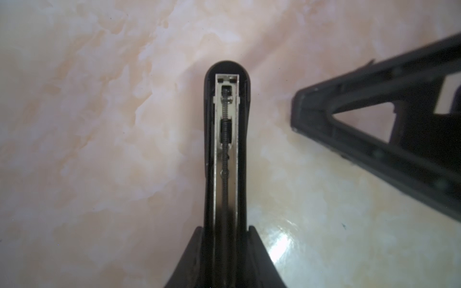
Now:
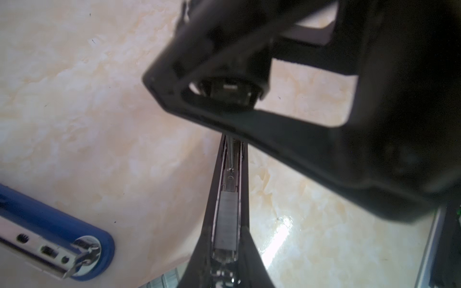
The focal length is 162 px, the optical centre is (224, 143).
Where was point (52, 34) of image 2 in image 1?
out of view
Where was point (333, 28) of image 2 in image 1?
moved
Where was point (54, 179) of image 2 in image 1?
out of view
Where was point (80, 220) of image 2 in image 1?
out of view
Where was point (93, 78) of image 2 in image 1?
out of view
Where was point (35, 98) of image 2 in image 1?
out of view
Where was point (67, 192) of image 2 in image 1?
out of view
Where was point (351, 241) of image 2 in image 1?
out of view
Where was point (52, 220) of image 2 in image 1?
out of view
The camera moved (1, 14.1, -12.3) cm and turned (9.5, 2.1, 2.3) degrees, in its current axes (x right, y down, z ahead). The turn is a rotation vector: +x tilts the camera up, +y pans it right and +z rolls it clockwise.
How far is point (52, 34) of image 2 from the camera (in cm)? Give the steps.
In image 1: out of view, so can't triangulate
Estimated depth: about 21.5 cm
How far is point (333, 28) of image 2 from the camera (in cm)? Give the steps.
In image 1: it moved, so can't triangulate
Estimated depth: about 6.6 cm
